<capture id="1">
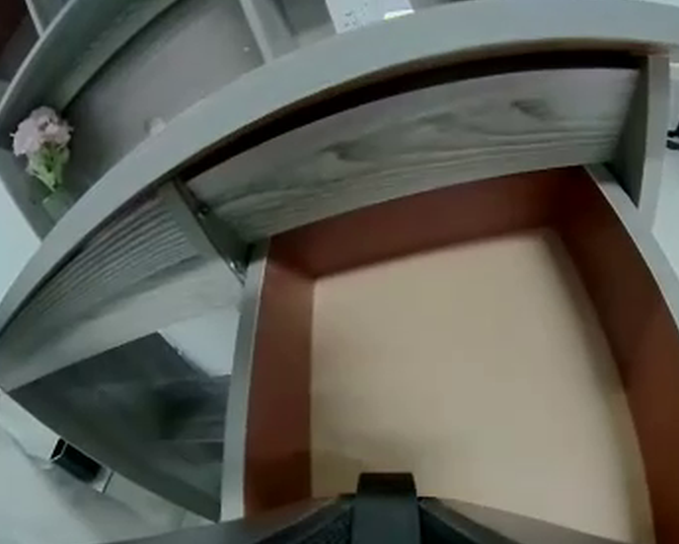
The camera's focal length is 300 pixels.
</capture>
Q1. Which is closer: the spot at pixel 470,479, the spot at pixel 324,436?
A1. spot at pixel 470,479

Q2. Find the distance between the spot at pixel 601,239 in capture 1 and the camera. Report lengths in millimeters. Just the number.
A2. 113

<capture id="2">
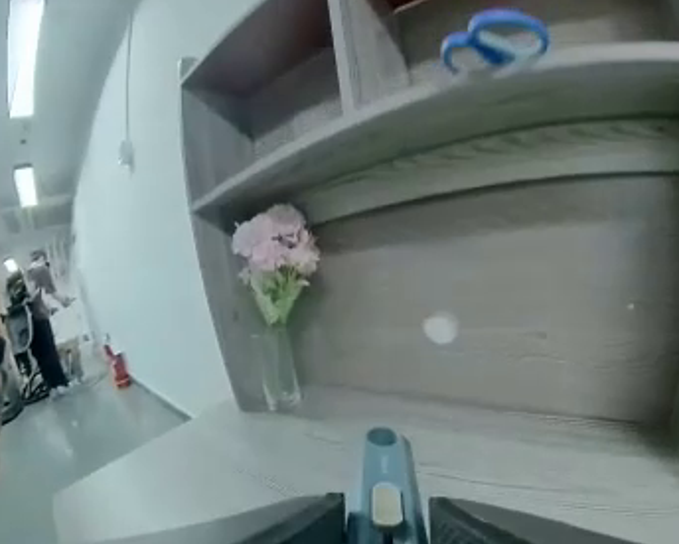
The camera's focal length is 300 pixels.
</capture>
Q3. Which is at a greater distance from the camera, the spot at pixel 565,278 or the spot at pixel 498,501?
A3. spot at pixel 565,278

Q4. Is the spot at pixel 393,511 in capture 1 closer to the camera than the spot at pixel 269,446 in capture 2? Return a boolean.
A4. True

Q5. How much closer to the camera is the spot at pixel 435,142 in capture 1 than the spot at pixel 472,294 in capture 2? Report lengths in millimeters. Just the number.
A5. 227

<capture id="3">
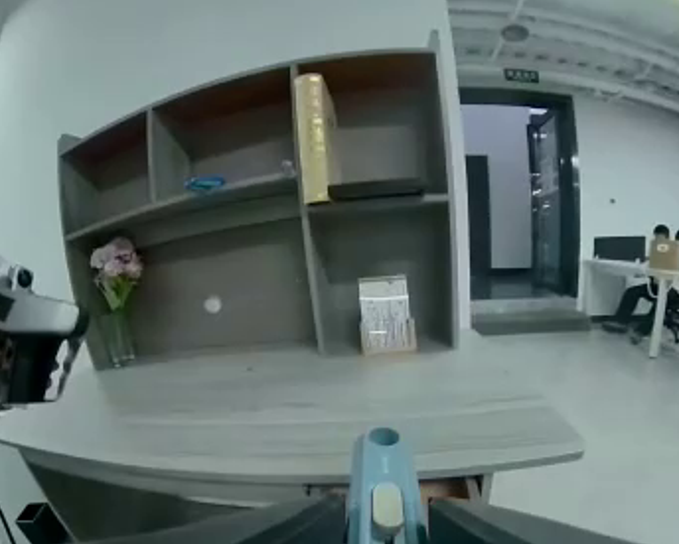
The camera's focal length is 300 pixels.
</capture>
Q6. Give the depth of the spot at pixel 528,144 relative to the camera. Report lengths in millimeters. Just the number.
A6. 3181

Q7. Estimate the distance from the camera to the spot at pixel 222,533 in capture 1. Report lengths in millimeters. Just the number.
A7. 60

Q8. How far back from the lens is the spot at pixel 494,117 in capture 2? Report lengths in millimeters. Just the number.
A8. 252

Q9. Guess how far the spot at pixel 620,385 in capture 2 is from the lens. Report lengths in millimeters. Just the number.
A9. 233

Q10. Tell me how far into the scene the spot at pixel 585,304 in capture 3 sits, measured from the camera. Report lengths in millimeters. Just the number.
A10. 2687

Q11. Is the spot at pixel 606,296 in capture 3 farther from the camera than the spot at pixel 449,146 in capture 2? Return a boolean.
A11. True

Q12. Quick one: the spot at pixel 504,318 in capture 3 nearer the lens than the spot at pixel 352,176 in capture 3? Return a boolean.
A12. False

